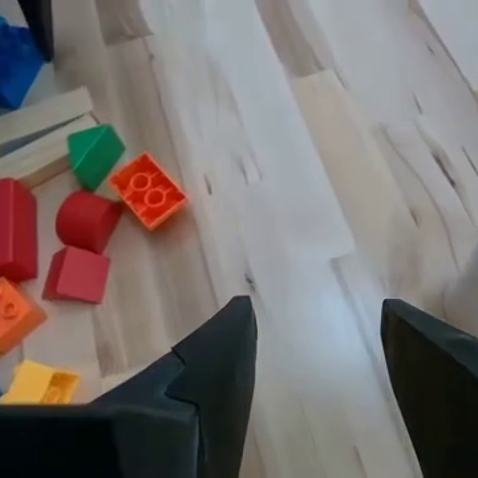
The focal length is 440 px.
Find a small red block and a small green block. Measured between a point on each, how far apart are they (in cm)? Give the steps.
Small red block: at (79, 272), depth ≈ 26.8 cm
Small green block: at (96, 146), depth ≈ 28.8 cm
Offset in the image plane ≈ 8.3 cm
Depth offset = 28.8 - 26.8 = 2.0 cm
Straight-line distance = √(offset in the image plane² + depth offset²) = √(8.3² + 2.0²) = 8.5 cm
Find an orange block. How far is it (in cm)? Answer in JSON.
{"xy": [1, 316], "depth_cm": 25.3}
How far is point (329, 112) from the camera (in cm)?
32.5
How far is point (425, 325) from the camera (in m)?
0.088
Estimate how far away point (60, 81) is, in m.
0.344
